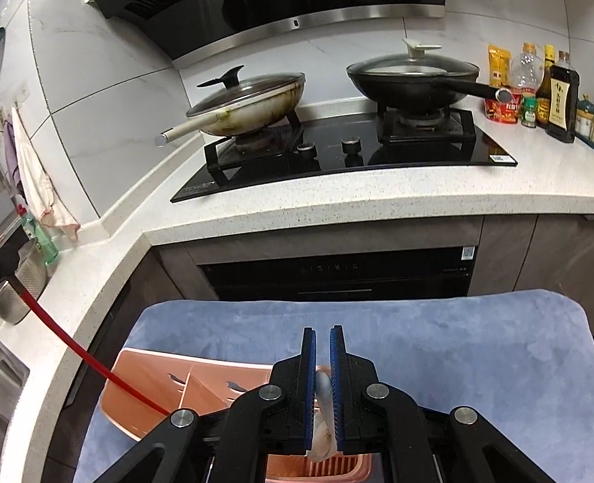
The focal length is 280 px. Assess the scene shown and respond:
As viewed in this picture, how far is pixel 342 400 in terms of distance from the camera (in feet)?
0.22

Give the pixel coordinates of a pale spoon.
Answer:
[324,412]

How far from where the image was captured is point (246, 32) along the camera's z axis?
0.70 metres

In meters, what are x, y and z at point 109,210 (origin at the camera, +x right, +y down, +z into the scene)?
(-0.480, -0.090, 0.609)

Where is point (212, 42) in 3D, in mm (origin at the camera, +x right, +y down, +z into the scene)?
(-290, -655, 732)

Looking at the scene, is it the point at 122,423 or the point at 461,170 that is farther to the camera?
the point at 461,170

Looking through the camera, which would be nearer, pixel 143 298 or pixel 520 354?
pixel 520 354

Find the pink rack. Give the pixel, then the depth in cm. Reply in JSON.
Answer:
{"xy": [157, 377], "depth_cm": 19.8}

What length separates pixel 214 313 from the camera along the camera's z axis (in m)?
0.40

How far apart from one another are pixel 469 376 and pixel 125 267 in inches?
23.87

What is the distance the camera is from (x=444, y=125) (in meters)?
0.58

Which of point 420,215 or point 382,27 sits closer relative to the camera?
point 420,215

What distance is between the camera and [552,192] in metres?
0.34

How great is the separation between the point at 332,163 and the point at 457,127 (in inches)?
12.79

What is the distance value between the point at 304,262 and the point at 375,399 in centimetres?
49.6

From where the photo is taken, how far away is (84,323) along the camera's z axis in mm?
384

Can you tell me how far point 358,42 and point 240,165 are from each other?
555 millimetres

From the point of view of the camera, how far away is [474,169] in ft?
1.43

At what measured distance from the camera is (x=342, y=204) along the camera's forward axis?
1.453 ft
